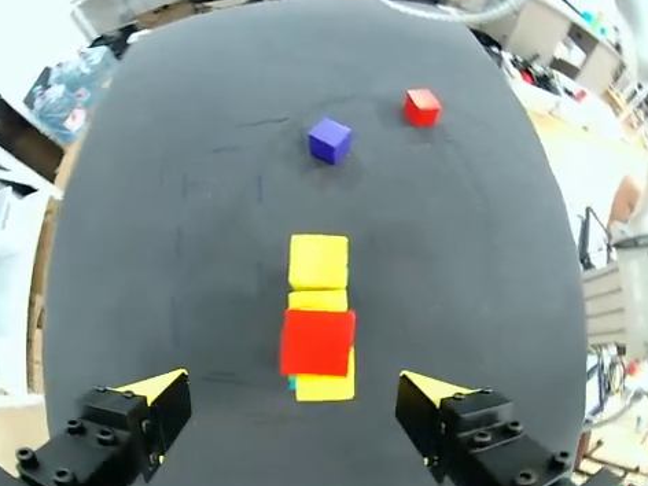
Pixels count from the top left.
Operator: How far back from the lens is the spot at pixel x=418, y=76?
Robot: Roughly 34.0 cm.
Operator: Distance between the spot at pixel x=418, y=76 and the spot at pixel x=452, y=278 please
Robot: Roughly 27.8 cm.
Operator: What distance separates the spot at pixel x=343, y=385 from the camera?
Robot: Roughly 14.0 cm.
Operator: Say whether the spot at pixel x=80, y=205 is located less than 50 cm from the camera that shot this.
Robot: Yes.
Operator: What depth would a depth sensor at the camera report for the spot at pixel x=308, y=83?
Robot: Roughly 32.9 cm.
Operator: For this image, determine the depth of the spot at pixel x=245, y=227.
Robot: Roughly 26.4 cm.
